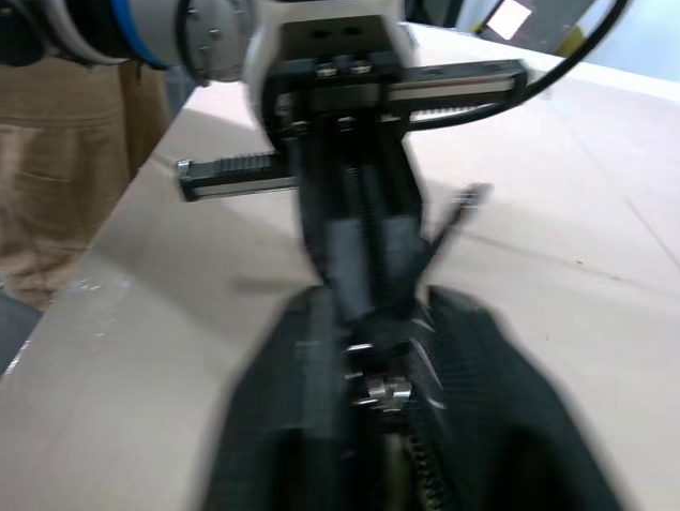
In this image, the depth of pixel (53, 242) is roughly 64.6 cm.
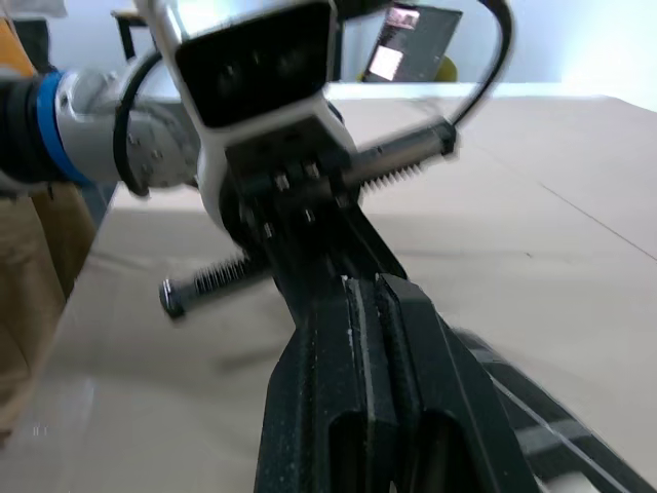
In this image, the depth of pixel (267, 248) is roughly 13.1 cm.
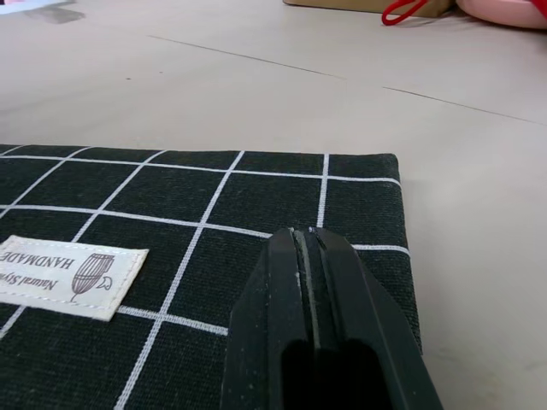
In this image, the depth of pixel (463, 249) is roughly 12.2 cm.
